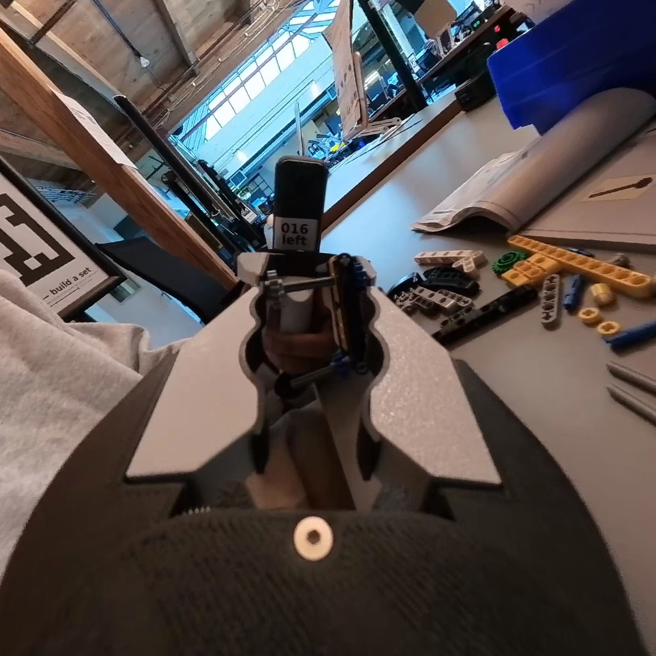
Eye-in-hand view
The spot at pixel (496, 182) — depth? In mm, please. Approximately 267 millimeters
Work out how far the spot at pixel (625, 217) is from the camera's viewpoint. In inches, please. Approximately 7.3 inches
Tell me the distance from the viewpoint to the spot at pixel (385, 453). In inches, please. Approximately 2.8 inches
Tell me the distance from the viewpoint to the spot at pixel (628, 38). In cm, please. Approximately 21.5 centimeters
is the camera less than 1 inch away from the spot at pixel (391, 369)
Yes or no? No
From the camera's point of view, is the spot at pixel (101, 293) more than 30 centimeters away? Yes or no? Yes
